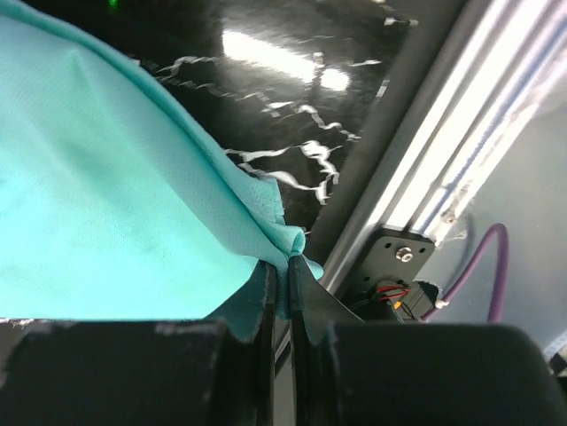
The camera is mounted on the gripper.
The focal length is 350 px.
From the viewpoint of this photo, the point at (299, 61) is 20cm away.
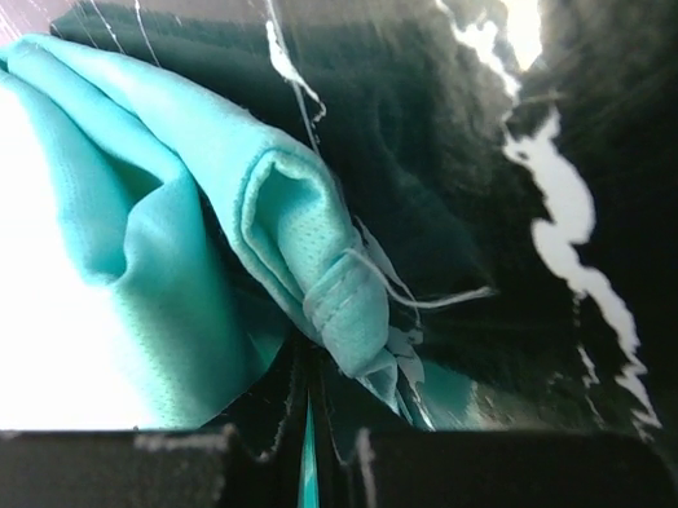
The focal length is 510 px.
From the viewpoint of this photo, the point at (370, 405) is 9cm away.
